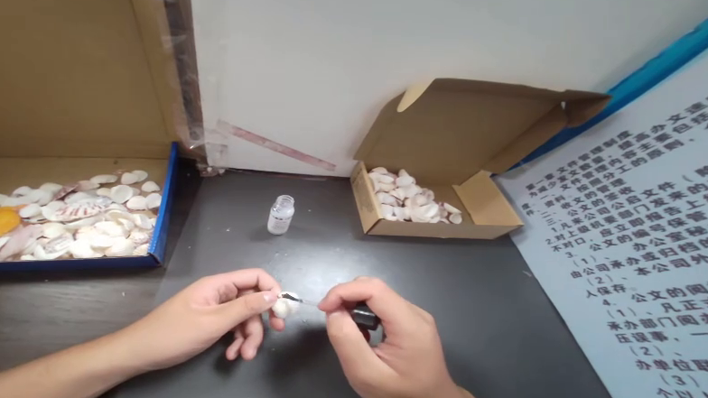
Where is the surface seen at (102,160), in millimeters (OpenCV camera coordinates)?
(-321, -71, 307)

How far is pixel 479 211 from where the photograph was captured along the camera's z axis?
1.425ft

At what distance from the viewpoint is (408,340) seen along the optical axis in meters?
0.16

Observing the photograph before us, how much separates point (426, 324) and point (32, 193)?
410 millimetres

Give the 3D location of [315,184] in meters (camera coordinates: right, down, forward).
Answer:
(-0.053, -0.026, 0.394)

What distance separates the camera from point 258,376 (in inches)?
7.86

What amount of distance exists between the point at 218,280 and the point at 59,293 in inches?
6.44

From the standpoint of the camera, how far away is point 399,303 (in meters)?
0.17

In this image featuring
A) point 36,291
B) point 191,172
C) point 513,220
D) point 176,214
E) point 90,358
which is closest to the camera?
point 90,358

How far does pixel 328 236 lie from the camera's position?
1.099ft

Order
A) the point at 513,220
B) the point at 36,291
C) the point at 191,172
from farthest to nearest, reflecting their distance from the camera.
the point at 513,220, the point at 191,172, the point at 36,291

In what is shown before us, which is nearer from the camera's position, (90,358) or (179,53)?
(90,358)

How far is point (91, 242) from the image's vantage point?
0.20m

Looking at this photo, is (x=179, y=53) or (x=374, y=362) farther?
(x=179, y=53)

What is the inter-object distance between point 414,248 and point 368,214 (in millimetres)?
77

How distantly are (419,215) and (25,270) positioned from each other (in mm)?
424

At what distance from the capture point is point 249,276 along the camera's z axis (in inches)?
8.04

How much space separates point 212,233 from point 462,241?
30.3 centimetres

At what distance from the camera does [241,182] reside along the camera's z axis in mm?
354

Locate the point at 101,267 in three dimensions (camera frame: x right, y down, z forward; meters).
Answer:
(-0.242, 0.086, 0.218)

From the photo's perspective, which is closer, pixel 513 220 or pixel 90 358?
pixel 90 358

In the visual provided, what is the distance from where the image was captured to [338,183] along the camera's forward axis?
0.41 metres

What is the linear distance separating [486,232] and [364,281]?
27.7 cm
